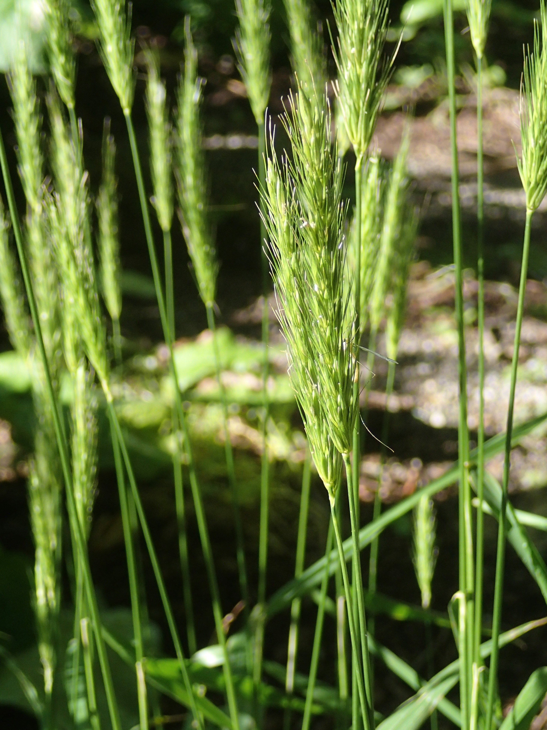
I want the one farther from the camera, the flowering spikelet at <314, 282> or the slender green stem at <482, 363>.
The slender green stem
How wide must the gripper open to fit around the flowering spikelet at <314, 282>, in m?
0.016 metres
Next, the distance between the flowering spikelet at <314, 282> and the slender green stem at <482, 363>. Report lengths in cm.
9.8 centimetres
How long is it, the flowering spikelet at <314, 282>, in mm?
102 millimetres
